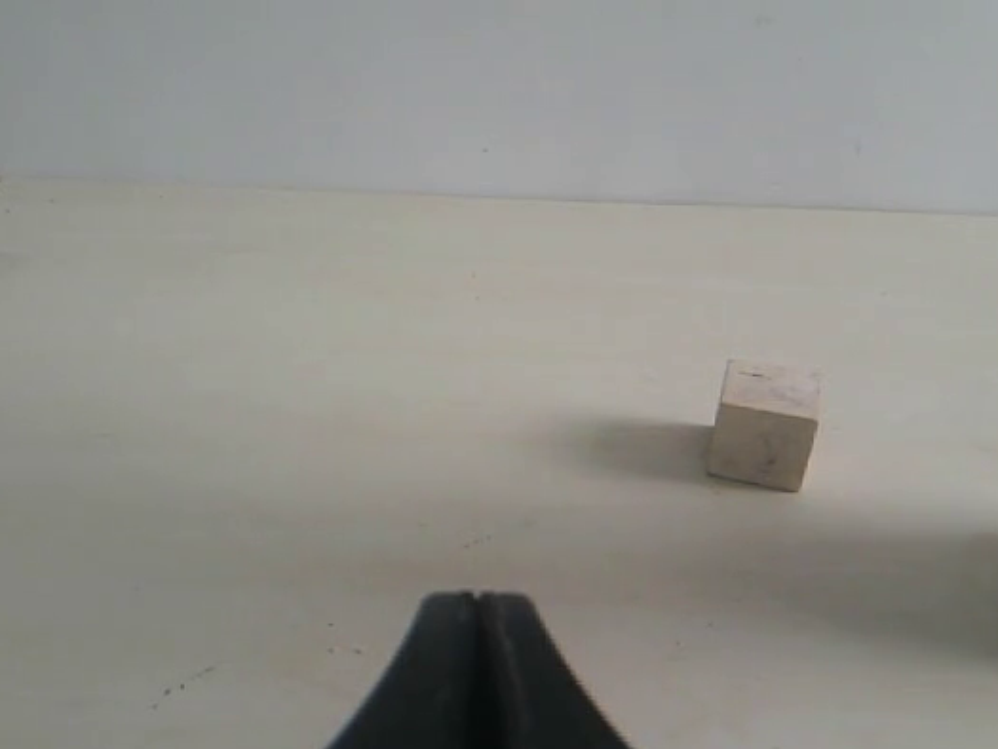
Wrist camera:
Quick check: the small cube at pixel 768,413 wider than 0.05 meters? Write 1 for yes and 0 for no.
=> 0
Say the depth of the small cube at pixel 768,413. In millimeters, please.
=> Its depth is about 392 millimeters.
